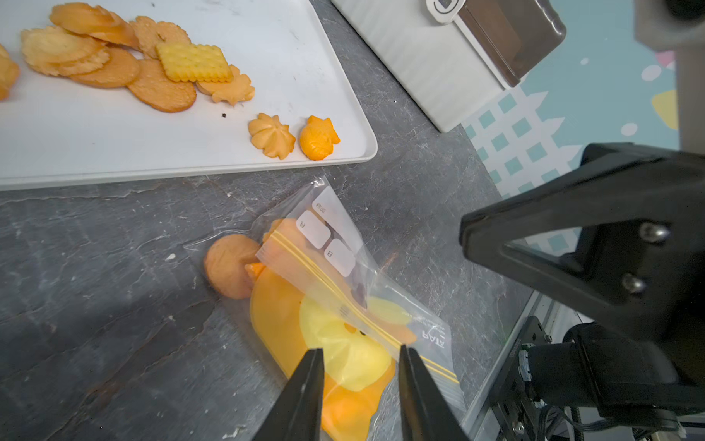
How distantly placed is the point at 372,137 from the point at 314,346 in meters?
0.245

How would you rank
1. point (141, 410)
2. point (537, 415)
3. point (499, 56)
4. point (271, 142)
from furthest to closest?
point (499, 56) → point (537, 415) → point (271, 142) → point (141, 410)

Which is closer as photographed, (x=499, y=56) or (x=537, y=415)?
(x=537, y=415)

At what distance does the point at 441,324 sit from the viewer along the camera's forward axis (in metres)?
0.278

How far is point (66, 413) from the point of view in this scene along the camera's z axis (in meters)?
0.118

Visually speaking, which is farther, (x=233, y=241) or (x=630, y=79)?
(x=630, y=79)

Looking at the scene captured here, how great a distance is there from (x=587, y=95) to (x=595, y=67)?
0.043m

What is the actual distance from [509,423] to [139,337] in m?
0.338

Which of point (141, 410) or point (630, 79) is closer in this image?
point (141, 410)

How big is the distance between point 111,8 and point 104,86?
0.271 ft

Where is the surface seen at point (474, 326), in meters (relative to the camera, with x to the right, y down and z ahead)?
(0.151, 0.122, 0.317)

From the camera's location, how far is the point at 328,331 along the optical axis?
0.165 meters

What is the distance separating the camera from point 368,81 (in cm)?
41.1

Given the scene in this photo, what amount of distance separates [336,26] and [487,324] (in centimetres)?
47.5

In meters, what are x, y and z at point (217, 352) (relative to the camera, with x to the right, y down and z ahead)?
(-0.081, 0.074, 0.159)

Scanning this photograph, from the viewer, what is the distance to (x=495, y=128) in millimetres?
586

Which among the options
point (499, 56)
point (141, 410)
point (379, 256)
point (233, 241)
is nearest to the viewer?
point (141, 410)

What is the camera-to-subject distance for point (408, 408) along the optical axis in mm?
83

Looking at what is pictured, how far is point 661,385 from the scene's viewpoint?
0.753 ft

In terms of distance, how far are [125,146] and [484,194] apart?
530 mm

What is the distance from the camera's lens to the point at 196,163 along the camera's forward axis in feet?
0.634

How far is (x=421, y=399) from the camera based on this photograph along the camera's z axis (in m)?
0.069

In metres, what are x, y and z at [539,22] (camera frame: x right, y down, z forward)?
(0.256, -0.252, 0.343)
